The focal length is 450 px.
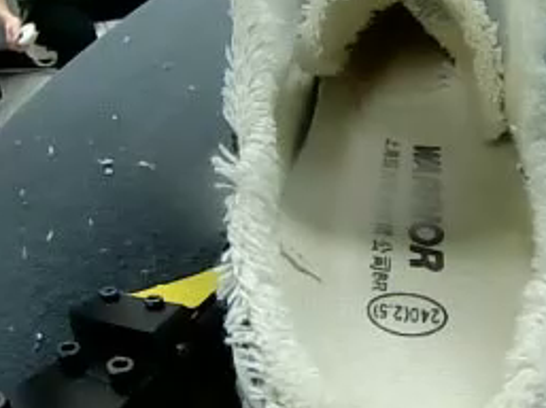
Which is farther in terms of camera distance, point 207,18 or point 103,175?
point 207,18

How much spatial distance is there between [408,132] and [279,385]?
9.8cm

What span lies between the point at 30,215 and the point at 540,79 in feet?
0.608

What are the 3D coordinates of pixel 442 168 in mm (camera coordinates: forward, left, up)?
(125, -50, 10)

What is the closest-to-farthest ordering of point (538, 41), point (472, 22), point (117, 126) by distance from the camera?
point (538, 41) → point (472, 22) → point (117, 126)

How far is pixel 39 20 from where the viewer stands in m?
1.071

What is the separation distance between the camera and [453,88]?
14.7 centimetres

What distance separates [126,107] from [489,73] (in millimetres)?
176

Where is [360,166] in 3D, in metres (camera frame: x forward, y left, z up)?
(0.131, -0.026, 0.011)

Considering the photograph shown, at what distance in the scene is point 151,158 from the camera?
7.29 inches

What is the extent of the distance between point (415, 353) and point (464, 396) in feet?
0.047

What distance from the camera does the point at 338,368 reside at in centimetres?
8.3

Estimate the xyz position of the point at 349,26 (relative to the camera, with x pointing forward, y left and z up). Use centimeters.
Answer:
(11.4, -2.0, 4.8)

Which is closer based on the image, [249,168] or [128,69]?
[249,168]

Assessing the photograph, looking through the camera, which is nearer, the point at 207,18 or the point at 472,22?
the point at 472,22

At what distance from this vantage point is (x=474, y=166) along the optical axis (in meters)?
0.122

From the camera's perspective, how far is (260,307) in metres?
0.076

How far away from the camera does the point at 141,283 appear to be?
0.139 metres

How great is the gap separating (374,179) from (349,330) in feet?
0.170

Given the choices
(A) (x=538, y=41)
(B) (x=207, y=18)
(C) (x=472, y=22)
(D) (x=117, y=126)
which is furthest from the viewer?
(B) (x=207, y=18)

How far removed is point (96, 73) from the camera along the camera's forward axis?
0.843 ft

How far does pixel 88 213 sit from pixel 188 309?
96 mm

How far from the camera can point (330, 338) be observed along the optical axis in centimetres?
8.9
